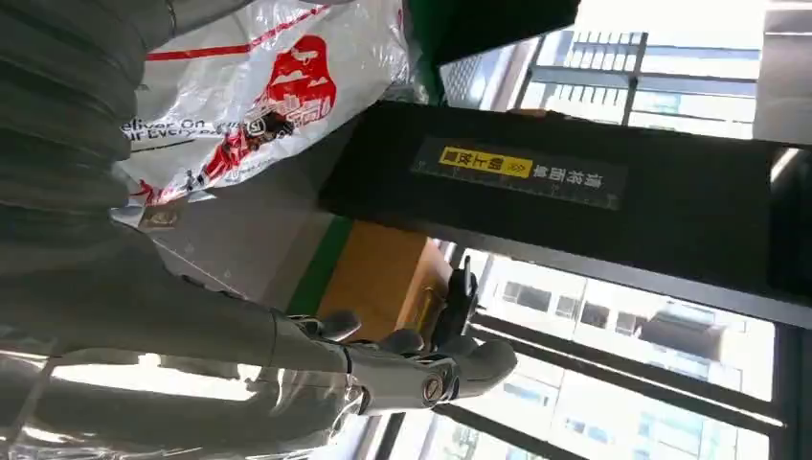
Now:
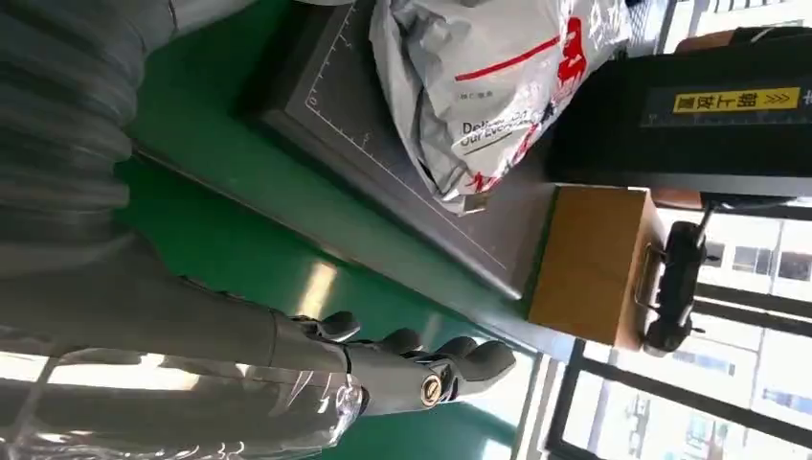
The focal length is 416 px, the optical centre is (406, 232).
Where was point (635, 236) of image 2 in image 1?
[410, 279]
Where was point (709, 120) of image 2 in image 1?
[464, 175]
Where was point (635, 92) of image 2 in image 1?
[413, 137]
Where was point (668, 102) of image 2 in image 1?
[437, 151]
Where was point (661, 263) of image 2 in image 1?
[442, 307]
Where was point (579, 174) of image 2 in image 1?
[351, 209]
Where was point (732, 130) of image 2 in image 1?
[479, 188]
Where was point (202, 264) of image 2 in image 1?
out of view
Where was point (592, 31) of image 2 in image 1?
[342, 58]
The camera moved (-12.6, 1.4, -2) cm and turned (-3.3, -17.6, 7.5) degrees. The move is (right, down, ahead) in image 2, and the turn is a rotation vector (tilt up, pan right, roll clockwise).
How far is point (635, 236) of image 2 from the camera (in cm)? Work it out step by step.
Match in image 1: (410, 279)
Lens distortion: small
With the camera's turn undone = (410, 279) rotated by (3.3, 17.6, -7.5) degrees = (547, 247)
Parallax in x = 547 - 635 = -88 px
Pixels from centre = 547 - 406 = 141 px
Depth = (focal length * move right - pixels from centre * move ahead) / parallax = (416 * (-12.6) - 141 * (-2)) / (-88) = (-5241.6 - (-282)) / (-88) = -4959.6 / (-88) = 56.4 cm
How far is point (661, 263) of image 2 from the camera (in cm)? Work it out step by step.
Match in image 1: (442, 307)
Lens distortion: small
With the camera's turn undone = (442, 307) rotated by (3.3, 17.6, -7.5) degrees = (586, 273)
Parallax in x = 586 - 661 = -75 px
Pixels from centre = 586 - 406 = 180 px
Depth = (focal length * move right - pixels from centre * move ahead) / parallax = (416 * (-12.6) - 180 * (-2)) / (-75) = (-5241.6 - (-360)) / (-75) = -4881.6 / (-75) = 65.1 cm
